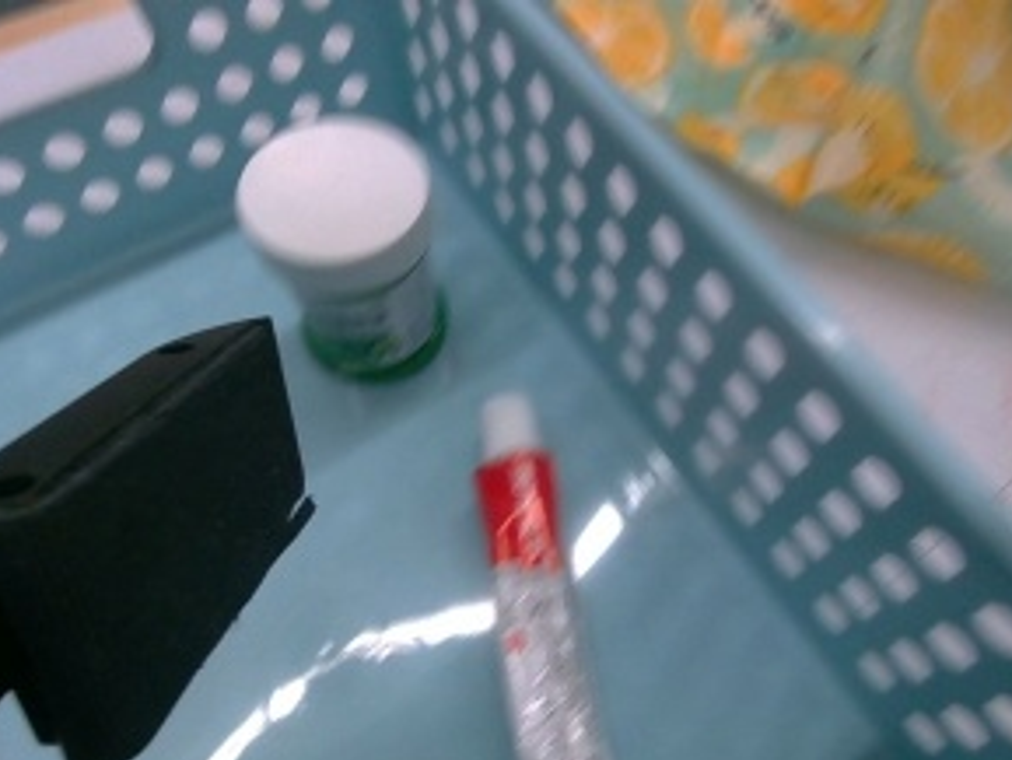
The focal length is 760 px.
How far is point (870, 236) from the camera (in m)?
0.213
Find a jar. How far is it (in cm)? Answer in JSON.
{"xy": [344, 239], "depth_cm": 15.7}
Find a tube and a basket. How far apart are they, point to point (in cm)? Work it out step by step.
Tube: at (544, 646), depth ≈ 15.8 cm
Basket: at (782, 457), depth ≈ 15.0 cm
Difference in the image plane ≈ 6.2 cm
Depth difference = 15.8 - 15.0 = 0.8 cm
Distance = √(difference in the image plane² + depth difference²) = √(6.2² + 0.8²) = 6.3 cm
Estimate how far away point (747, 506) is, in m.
0.172
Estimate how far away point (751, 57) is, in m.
0.264
